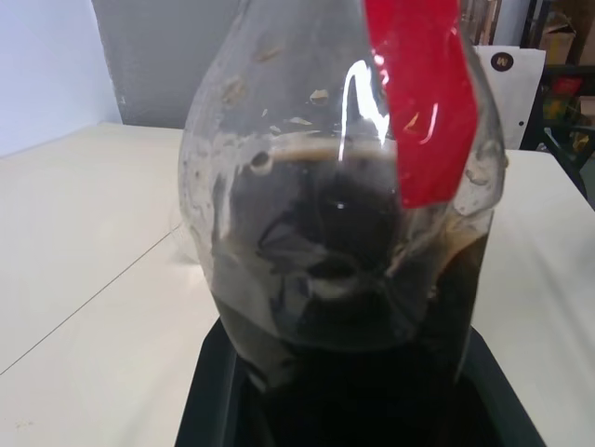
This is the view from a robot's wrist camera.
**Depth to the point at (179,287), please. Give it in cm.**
The point at (179,287) sits about 28.5 cm away.

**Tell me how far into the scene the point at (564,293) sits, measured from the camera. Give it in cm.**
About 26.6 cm from the camera.

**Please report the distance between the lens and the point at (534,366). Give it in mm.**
That's 214 mm.

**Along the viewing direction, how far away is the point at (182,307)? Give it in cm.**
Somewhere near 26.4 cm.

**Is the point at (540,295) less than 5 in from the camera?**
No.

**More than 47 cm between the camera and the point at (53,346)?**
No.

